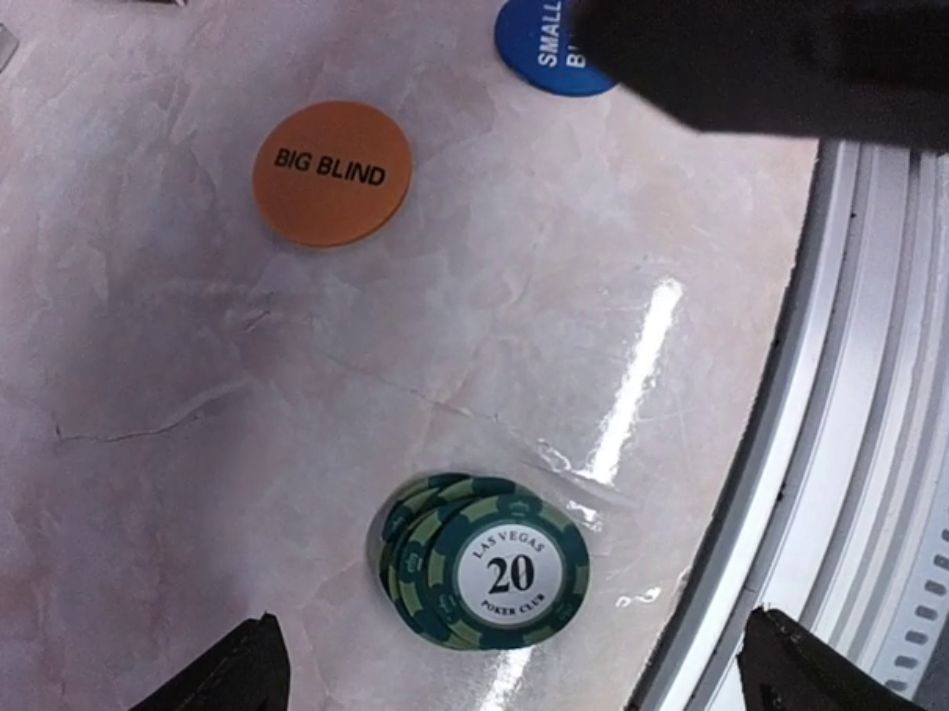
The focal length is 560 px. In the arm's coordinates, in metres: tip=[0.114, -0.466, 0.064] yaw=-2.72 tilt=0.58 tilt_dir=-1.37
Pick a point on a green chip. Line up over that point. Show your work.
Green chip: pixel (507, 564)
Spot straight below the gripper: (490, 602)
Error right in the picture ~ 0.004 m
Error up in the picture ~ 0.009 m
Picture right, in the arm's axes = (cos(yaw), sin(yaw)) = (cos(-2.72), sin(-2.72)) = (-0.912, -0.409)
Picture up, in the arm's axes = (-sin(yaw), cos(yaw)) = (0.409, -0.912)
Move = error right * picture right + error up * picture up = 0.004 * (-0.912, -0.409) + 0.009 * (0.409, -0.912) = (0.000, -0.010) m
Goal = tip + move = (0.114, -0.466) + (0.000, -0.010) = (0.114, -0.476) m
Distance to move = sqrt(0.000**2 + (-0.010)**2) = 0.010 m
Lined up before moving (within 0.02 m)? 0.010 < 0.02, so yes
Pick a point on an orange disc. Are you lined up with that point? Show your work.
Orange disc: pixel (333, 171)
Spot straight below the gripper: (490, 602)
Error right in the picture ~ -0.043 m
Error up in the picture ~ 0.118 m
Picture right, in the arm's axes = (cos(yaw), sin(yaw)) = (cos(-2.72), sin(-2.72)) = (-0.912, -0.409)
Picture up, in the arm's axes = (-sin(yaw), cos(yaw)) = (0.409, -0.912)
Move = error right * picture right + error up * picture up = -0.043 * (-0.912, -0.409) + 0.118 * (0.409, -0.912) = (0.087, -0.090) m
Goal = tip + move = (0.114, -0.466) + (0.087, -0.090) = (0.201, -0.556) m
Distance to move = sqrt(0.087**2 + (-0.090)**2) = 0.125 m
Lined up (within 0.02 m)? 0.125 >= 0.02, so no
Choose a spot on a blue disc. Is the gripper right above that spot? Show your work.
Blue disc: pixel (535, 43)
Spot straight below the gripper: (490, 602)
Error right in the picture ~ 0.020 m
Error up in the picture ~ 0.170 m
Picture right, in the arm's axes = (cos(yaw), sin(yaw)) = (cos(-2.72), sin(-2.72)) = (-0.912, -0.409)
Picture up, in the arm's axes = (-sin(yaw), cos(yaw)) = (0.409, -0.912)
Move = error right * picture right + error up * picture up = 0.020 * (-0.912, -0.409) + 0.170 * (0.409, -0.912) = (0.051, -0.163) m
Goal = tip + move = (0.114, -0.466) + (0.051, -0.163) = (0.165, -0.629) m
Distance to move = sqrt(0.051**2 + (-0.163)**2) = 0.171 m
Lined up (within 0.02 m)? 0.171 >= 0.02, so no
